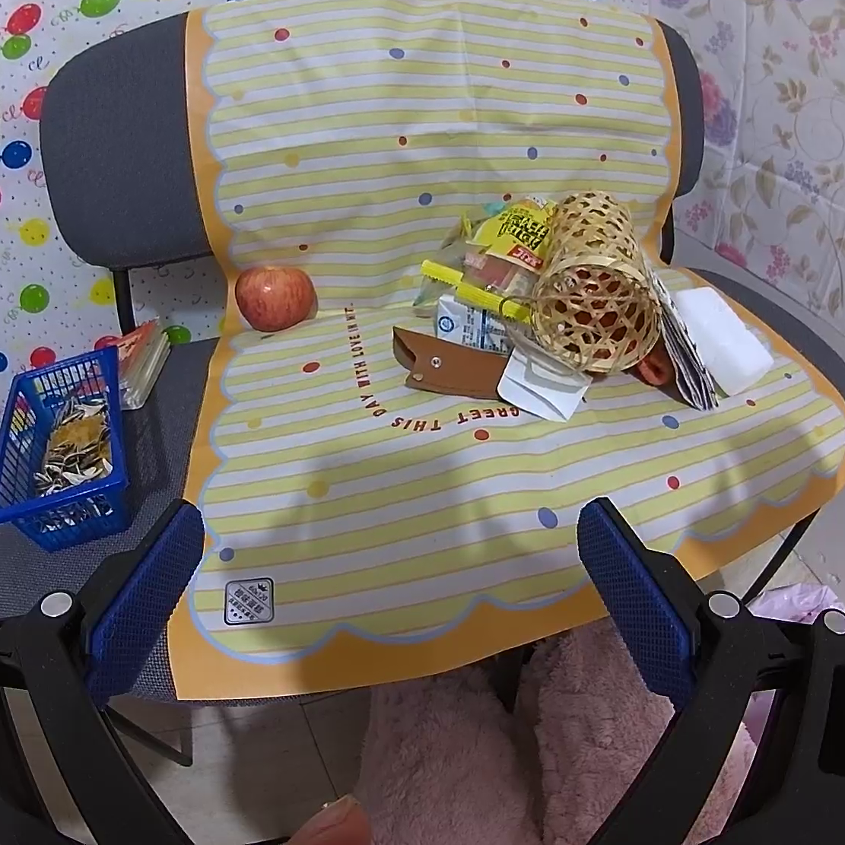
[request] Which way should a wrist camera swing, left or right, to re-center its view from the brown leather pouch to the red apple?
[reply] left
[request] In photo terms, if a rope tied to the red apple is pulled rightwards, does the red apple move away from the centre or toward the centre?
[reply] toward the centre
